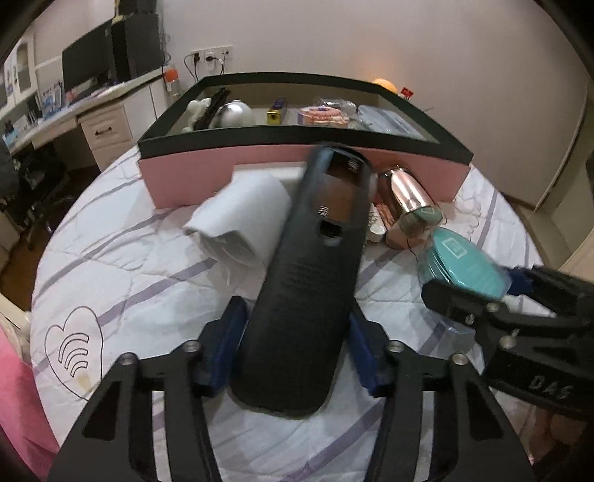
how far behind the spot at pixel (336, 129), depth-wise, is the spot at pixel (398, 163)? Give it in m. 0.020
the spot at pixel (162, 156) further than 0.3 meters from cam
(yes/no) no
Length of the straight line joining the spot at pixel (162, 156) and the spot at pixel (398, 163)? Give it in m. 0.171
